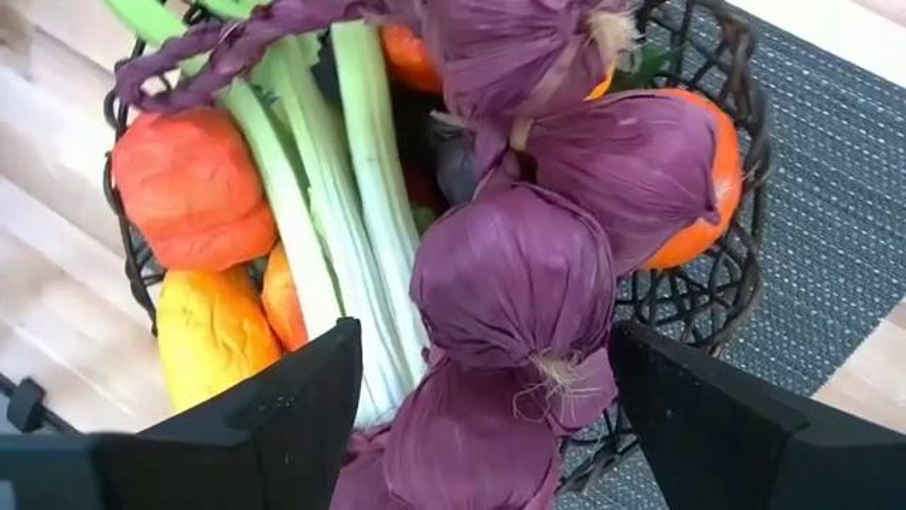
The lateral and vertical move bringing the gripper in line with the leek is 6.2 centimeters to the left and 1.7 centimeters up.
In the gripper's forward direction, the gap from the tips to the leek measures 9.5 centimeters.
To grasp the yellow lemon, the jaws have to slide left.
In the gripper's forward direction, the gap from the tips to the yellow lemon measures 9.7 centimeters.
